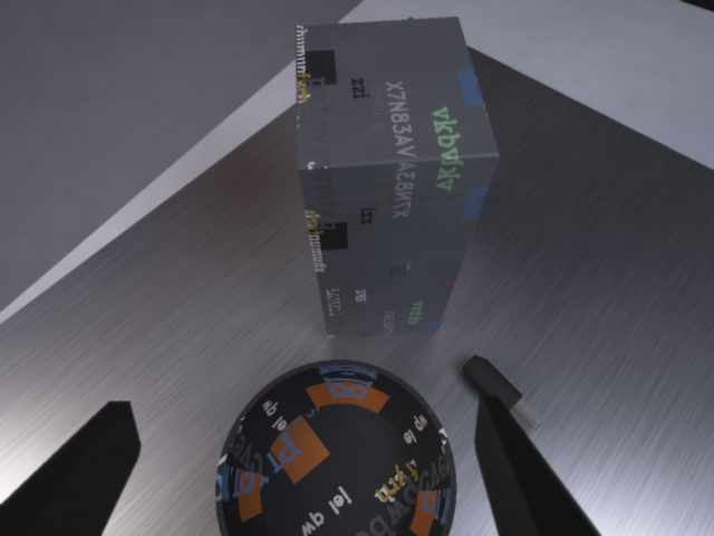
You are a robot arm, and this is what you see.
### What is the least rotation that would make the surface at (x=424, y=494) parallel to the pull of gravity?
29 degrees

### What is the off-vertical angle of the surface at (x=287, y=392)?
14 degrees

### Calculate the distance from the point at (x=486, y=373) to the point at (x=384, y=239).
11 cm

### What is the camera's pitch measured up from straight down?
30 degrees

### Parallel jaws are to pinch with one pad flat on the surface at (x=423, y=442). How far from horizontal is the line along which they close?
22 degrees

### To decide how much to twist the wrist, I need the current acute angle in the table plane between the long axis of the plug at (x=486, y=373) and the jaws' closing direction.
51 degrees

